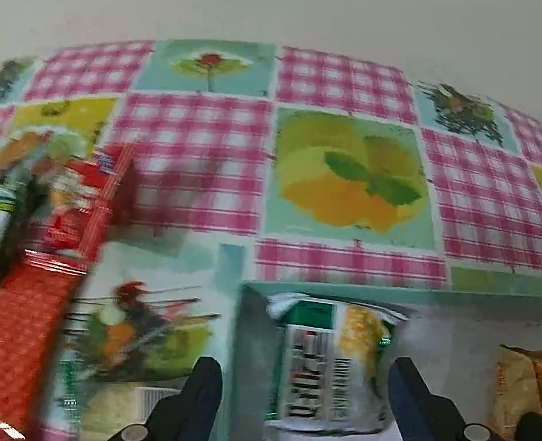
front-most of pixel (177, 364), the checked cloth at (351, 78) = pixel (177, 364)
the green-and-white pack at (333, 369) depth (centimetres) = 15
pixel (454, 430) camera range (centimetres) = 7
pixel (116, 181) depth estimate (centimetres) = 18
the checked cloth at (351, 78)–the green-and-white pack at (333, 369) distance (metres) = 0.26
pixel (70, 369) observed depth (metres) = 0.15
